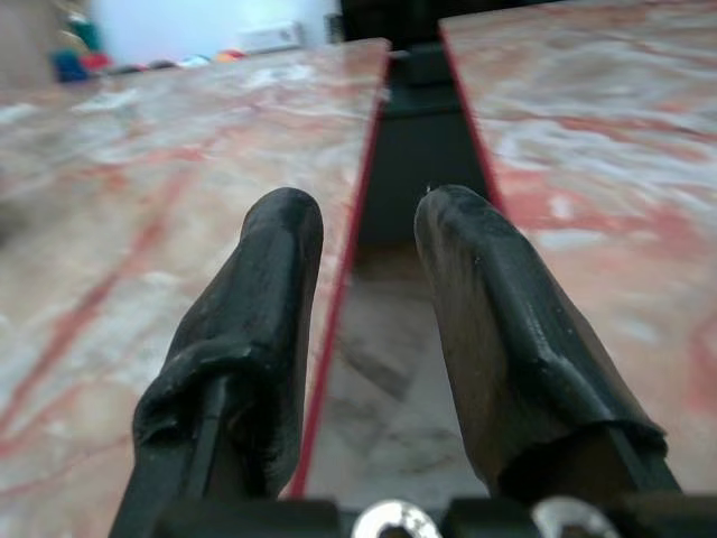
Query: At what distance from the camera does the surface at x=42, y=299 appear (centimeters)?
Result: The depth at the surface at x=42, y=299 is 27.4cm.
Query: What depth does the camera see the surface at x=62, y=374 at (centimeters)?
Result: The depth of the surface at x=62, y=374 is 21.8cm.
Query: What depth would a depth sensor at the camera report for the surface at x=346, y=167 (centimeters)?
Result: The surface at x=346, y=167 lies at roughly 38.9cm from the camera.
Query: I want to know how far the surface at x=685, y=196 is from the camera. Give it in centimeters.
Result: Looking through the camera, the surface at x=685, y=196 is about 26.8cm away.
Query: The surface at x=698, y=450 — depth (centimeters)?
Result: In this image, the depth of the surface at x=698, y=450 is roughly 14.2cm.
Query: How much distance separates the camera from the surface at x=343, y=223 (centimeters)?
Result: The image puts the surface at x=343, y=223 at a depth of 30.8cm.
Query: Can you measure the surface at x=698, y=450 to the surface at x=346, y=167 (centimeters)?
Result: Straight-line distance, the surface at x=698, y=450 to the surface at x=346, y=167: 30.7cm.
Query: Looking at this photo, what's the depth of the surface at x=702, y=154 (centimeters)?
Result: The surface at x=702, y=154 sits 31.1cm from the camera.
